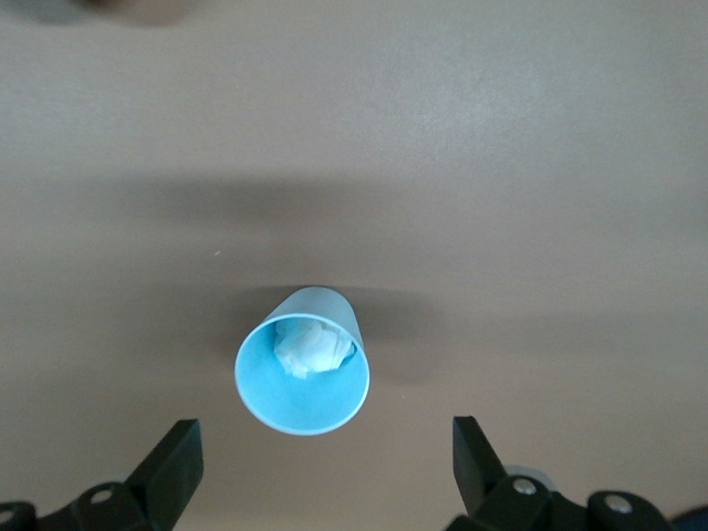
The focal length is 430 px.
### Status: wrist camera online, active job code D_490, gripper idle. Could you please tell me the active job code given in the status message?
The active job code is D_490.

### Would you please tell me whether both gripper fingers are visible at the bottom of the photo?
Yes, both are visible.

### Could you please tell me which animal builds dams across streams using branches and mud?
The beaver.

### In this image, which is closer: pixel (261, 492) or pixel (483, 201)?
pixel (483, 201)

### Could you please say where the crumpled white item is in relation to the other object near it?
The crumpled white item is inside the blue cup.

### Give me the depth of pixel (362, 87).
27.4 cm

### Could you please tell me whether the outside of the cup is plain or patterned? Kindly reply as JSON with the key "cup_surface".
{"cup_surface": "plain"}

